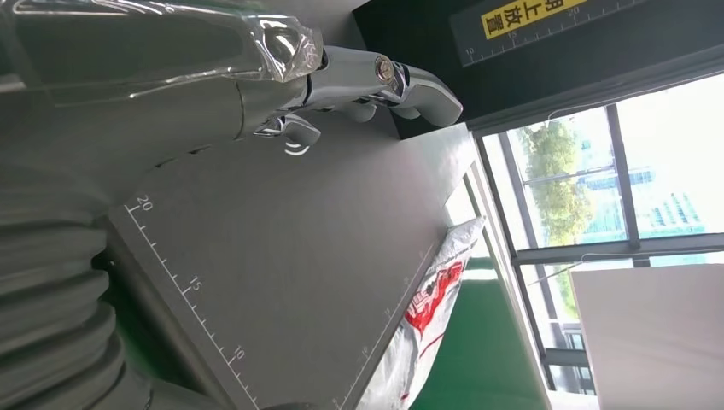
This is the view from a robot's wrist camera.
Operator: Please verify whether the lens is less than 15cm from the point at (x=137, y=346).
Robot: no
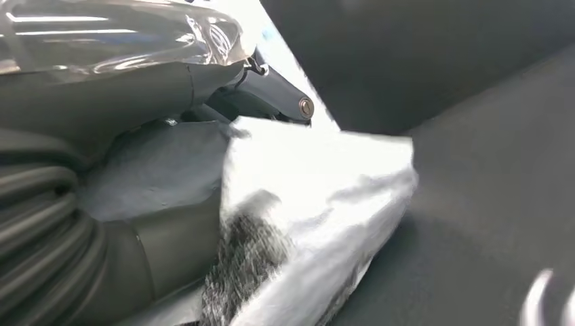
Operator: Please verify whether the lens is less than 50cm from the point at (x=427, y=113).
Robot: yes
